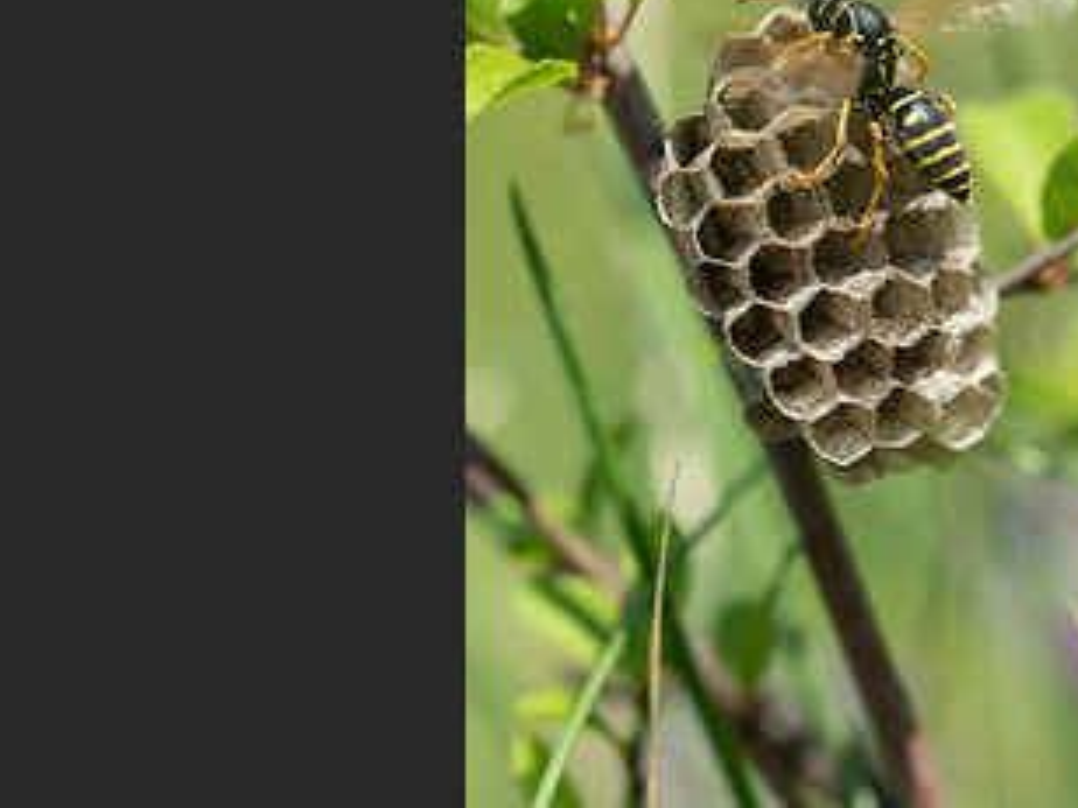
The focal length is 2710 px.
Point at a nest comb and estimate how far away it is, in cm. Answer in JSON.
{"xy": [810, 271], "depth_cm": 16.5}
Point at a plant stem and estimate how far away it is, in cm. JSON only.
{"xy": [540, 519], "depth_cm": 19.6}
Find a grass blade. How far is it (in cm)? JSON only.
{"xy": [579, 383], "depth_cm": 18.4}
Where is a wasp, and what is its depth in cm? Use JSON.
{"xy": [880, 92], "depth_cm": 17.0}
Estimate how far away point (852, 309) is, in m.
0.166
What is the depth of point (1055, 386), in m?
0.222
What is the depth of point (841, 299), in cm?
16.6
